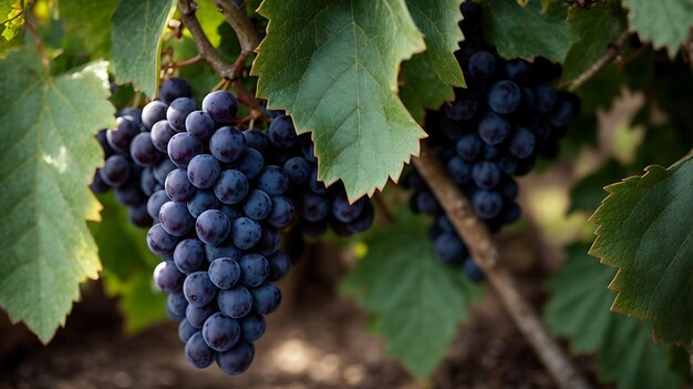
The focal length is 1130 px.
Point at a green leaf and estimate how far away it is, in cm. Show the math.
Location: (411, 295)
Endpoints: (384, 228), (437, 362)
Size in pixels = sqrt((437 - 384)^2 + (362 - 228)^2) = 144 px
Real size ≈ 9.7 cm
Distance from the camera = focal length * real size / size in pixels = 1130 * 9.7 / 144 = 76.1 cm
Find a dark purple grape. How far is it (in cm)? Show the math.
Location: (220, 331)
Endpoints: (209, 316), (231, 346)
Size in pixels = sqrt((231 - 209)^2 + (346 - 316)^2) = 37 px
Real size ≈ 1.7 cm
Distance from the camera = focal length * real size / size in pixels = 1130 * 1.7 / 37 = 51.9 cm
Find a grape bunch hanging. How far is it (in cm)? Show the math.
Location: (219, 212)
Endpoints: (171, 79), (252, 356)
Size in pixels = sqrt((252 - 171)^2 + (356 - 79)^2) = 289 px
Real size ≈ 13.6 cm
Distance from the camera = focal length * real size / size in pixels = 1130 * 13.6 / 289 = 53.2 cm
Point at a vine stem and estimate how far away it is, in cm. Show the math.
Location: (599, 62)
Endpoints: (559, 86), (630, 34)
Size in pixels = sqrt((630 - 559)^2 + (86 - 34)^2) = 88 px
Real size ≈ 4.5 cm
Distance from the camera = focal length * real size / size in pixels = 1130 * 4.5 / 88 = 57.8 cm
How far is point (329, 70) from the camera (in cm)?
52.4
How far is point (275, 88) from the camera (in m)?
0.523
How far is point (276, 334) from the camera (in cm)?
101.6
